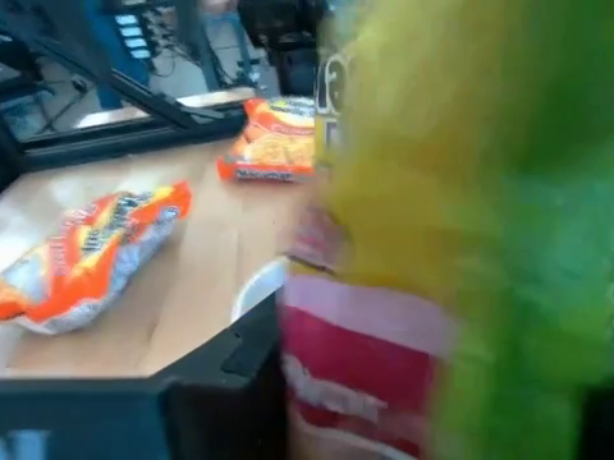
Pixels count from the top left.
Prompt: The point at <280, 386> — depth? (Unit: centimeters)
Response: 7.2 centimeters

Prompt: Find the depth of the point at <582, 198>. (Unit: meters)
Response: 0.050 meters

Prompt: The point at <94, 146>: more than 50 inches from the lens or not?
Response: nope

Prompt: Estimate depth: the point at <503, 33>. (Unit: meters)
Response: 0.046 meters

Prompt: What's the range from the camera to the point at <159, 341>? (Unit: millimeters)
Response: 264 millimeters

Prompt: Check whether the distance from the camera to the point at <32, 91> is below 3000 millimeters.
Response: yep

